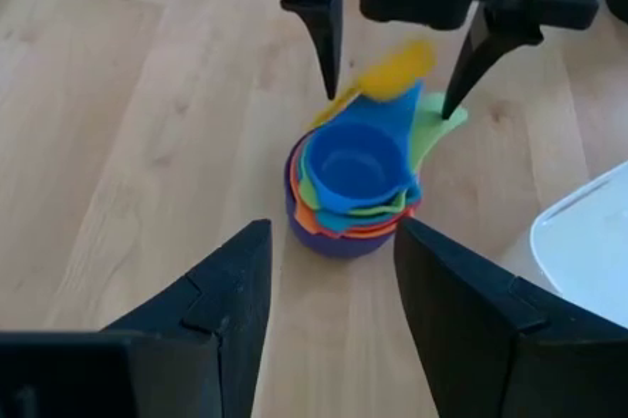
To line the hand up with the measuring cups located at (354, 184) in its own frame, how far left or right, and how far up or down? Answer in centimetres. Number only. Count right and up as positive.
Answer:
(+2.6, -5.0)
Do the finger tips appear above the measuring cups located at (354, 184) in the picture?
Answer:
no
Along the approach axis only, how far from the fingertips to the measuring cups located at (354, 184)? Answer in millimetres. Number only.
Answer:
163
